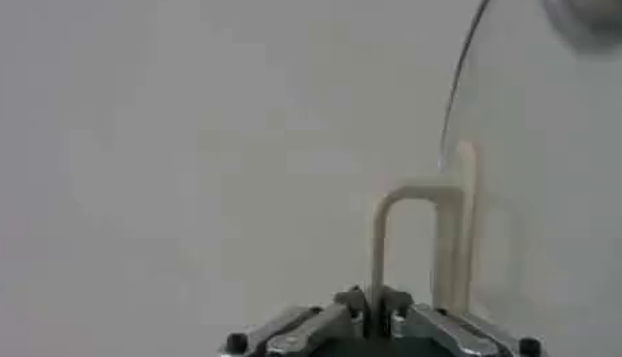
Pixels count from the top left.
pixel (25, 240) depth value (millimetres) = 628
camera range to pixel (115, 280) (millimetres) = 619
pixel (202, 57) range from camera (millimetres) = 561
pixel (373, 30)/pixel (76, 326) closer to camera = pixel (373, 30)
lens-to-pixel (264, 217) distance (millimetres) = 572
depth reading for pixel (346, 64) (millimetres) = 529
